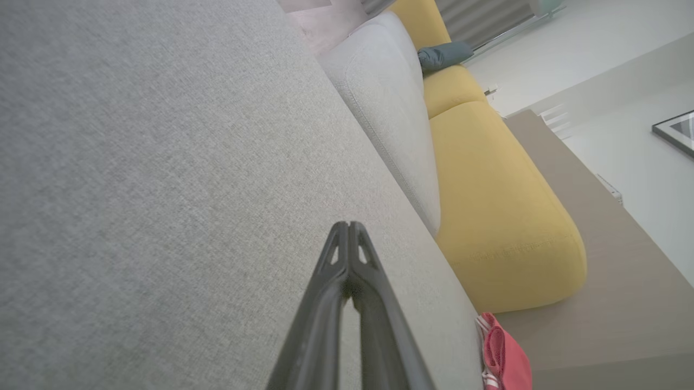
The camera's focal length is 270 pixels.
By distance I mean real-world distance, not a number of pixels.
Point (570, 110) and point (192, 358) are 2.3 m apart.
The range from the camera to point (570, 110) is 1.6 m.
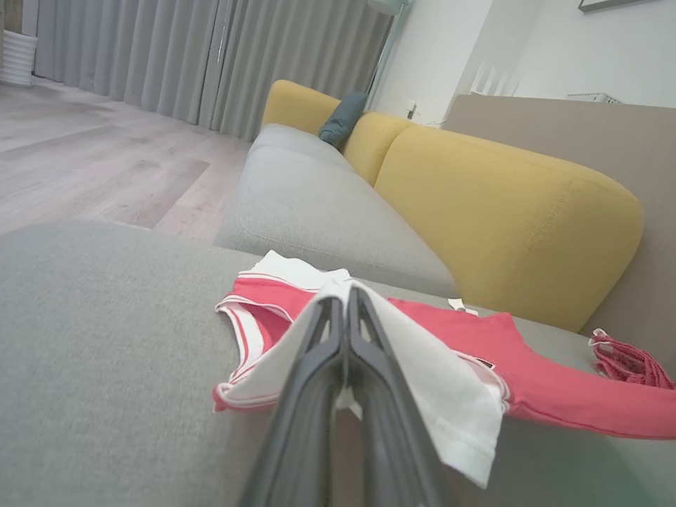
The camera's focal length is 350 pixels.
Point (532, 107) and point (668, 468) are 1.2 m apart.
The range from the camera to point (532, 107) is 1.3 m.
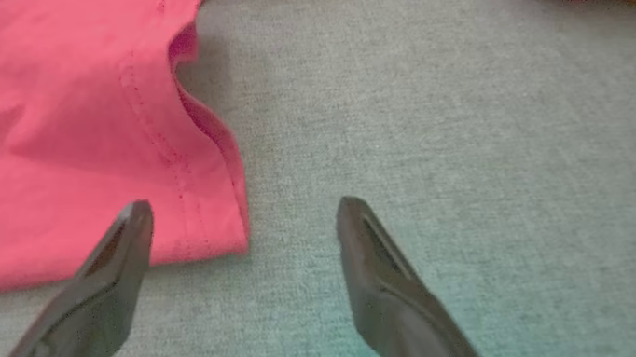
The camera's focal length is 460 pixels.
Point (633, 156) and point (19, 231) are 0.2 m apart.
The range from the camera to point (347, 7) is 0.2 m.
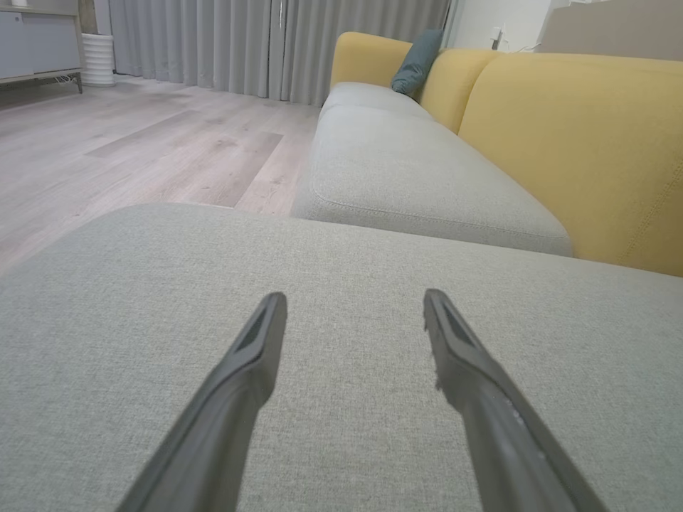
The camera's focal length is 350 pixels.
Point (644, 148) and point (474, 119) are 0.9 m apart.
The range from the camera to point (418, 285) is 0.3 m.
